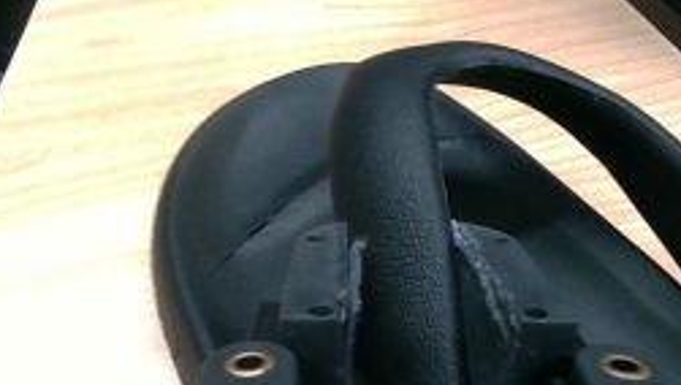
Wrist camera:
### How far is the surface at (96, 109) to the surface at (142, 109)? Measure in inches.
roughly 0.8 inches

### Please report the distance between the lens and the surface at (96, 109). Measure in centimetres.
Its depth is about 25.4 centimetres.

